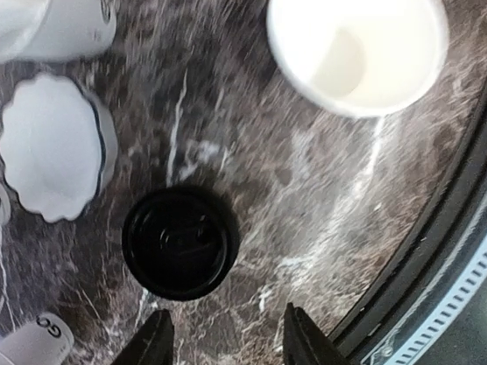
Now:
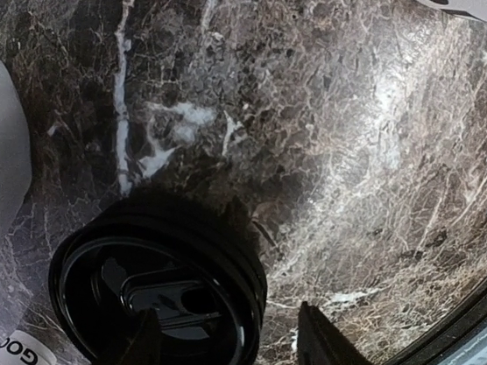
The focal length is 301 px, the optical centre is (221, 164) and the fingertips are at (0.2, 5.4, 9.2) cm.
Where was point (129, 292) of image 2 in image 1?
[165, 235]
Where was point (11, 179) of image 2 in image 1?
[106, 174]
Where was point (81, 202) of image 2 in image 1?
[140, 194]
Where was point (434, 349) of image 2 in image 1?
[369, 324]
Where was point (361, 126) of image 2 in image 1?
[287, 155]
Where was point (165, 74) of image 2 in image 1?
[197, 127]
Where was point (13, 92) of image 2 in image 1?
[113, 129]
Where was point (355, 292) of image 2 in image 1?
[295, 258]
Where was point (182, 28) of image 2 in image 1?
[207, 107]
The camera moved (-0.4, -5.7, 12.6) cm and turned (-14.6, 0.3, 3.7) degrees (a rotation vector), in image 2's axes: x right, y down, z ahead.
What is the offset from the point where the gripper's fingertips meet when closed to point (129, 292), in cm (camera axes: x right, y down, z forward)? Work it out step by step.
In image 1: (165, 235)
Lens distortion: significant, but it mostly cancels in the depth
Corrected for the turn = (165, 235) rotated by (14.6, -0.3, -3.7) degrees = (167, 161)
Shift in y = 161 − 292 = -131 px
Pixels from centre = 161 − 164 = -3 px
Depth = (focal length × move down − pixels from centre × move ahead) / shift = (301 × (-5.7) − (-3) × 12.6) / (-131) = (-1715.7 − (-37.8)) / (-131) = -1677.9 / (-131) = 12.8 cm
Right of the camera ≈ -4.3 cm
Down from the camera ≈ 6.0 cm
Offset = (right, down, depth) − fingertips = (-4.3, 6.0, 12.8) − (0.2, 5.4, 9.2) = (-4.5, 0.6, 3.6) cm
Between the fingers? no
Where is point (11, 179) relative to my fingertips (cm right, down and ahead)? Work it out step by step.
In image 1: (106, 174)
Lens distortion: too large to triangulate
Estimated depth ≈ 11.5 cm
Right of the camera ≈ -9.6 cm
Down from the camera ≈ 0.7 cm
Offset = (right, down, depth) − fingertips = (-9.6, 0.7, 11.5) − (0.2, 5.4, 9.2) = (-9.8, -4.7, 2.3) cm
Between the fingers? no
